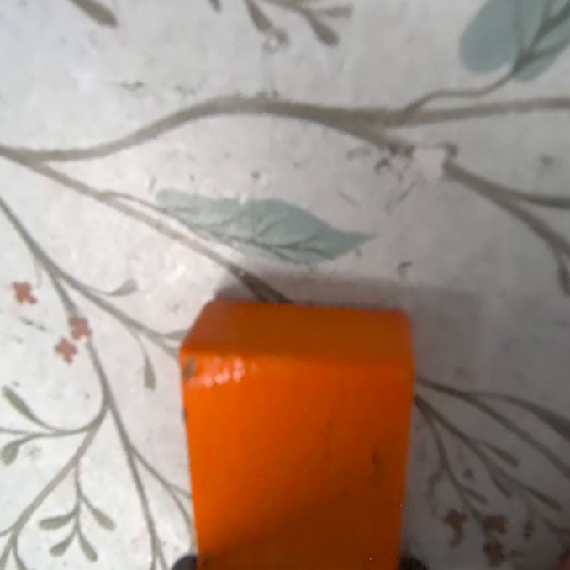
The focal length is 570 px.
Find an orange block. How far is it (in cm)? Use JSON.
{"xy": [298, 377], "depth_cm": 6.9}
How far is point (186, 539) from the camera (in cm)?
10.0
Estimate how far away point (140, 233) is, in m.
0.08
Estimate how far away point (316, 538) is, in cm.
7.7
